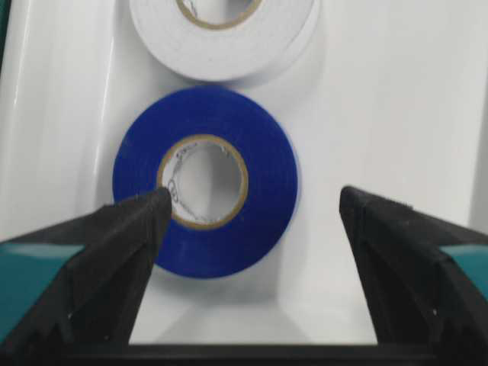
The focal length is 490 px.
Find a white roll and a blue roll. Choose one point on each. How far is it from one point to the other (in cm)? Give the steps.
White roll: pixel (229, 60), depth ~ 18.3 cm
Blue roll: pixel (266, 175), depth ~ 18.7 cm
Gap across the image ~ 4.6 cm
Depth gap = 18.7 - 18.3 = 0.4 cm
Total distance = sqrt(gap across the image**2 + depth gap**2) = sqrt(4.6**2 + 0.4**2) = 4.6 cm
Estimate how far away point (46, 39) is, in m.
0.20
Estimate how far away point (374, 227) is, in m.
0.13
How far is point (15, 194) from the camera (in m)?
0.19
